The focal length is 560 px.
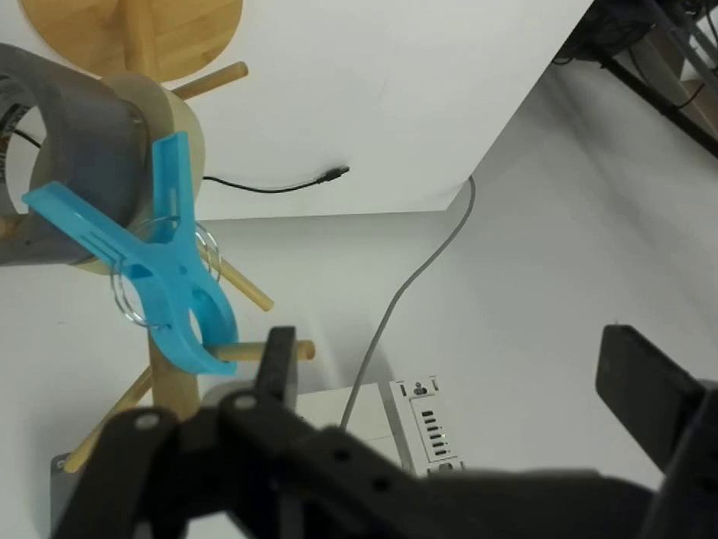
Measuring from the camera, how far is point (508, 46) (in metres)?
0.591

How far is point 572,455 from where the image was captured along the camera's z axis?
76.8cm

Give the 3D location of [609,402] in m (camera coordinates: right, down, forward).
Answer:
(0.068, 0.036, 0.156)

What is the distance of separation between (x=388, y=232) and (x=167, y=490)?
765 mm

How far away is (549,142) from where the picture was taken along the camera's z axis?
3.689 feet

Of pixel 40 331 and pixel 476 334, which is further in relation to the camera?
pixel 476 334

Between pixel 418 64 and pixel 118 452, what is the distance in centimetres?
54.8

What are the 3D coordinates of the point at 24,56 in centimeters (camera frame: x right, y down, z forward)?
(-14.5, -9.3, 23.9)

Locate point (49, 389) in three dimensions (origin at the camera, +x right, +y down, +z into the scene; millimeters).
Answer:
(-333, 129, 590)

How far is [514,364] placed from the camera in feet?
2.667

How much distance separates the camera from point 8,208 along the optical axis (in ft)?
0.929

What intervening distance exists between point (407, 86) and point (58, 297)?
46.4cm

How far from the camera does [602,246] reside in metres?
1.009

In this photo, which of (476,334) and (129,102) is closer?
(129,102)

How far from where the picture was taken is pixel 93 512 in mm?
84

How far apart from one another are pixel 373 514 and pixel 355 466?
0.42 inches

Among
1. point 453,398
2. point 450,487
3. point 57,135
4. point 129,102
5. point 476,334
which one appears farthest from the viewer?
point 476,334

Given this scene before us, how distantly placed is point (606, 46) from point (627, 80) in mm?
104

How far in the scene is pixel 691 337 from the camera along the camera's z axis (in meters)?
0.956

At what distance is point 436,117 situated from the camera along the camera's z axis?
662 millimetres

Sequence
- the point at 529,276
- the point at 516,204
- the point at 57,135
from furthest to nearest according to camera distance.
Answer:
the point at 516,204
the point at 529,276
the point at 57,135

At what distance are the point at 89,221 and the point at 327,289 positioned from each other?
0.549 m

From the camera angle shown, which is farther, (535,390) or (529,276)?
(529,276)
